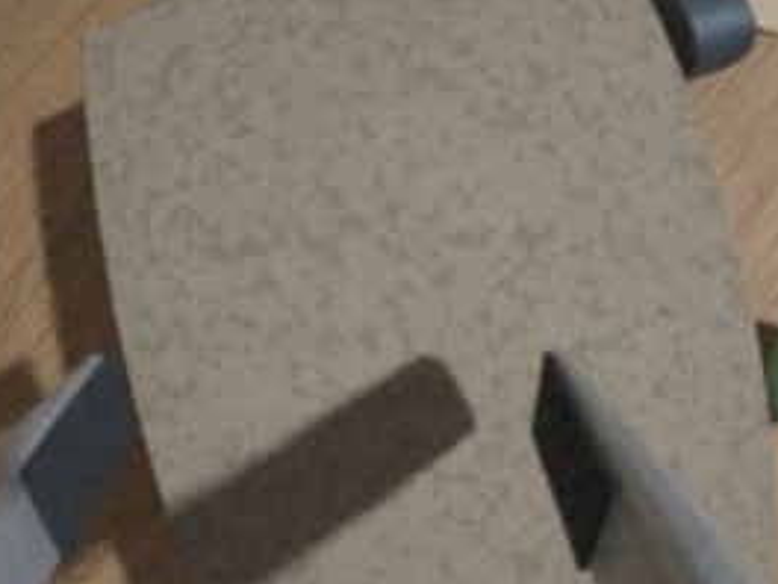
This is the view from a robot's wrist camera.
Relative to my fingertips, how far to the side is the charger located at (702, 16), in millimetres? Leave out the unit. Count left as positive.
-105
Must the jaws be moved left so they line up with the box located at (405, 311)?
No
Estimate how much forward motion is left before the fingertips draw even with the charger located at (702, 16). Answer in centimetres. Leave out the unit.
7.3
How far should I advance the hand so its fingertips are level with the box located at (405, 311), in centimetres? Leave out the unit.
2.2
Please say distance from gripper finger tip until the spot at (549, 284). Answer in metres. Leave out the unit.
0.053
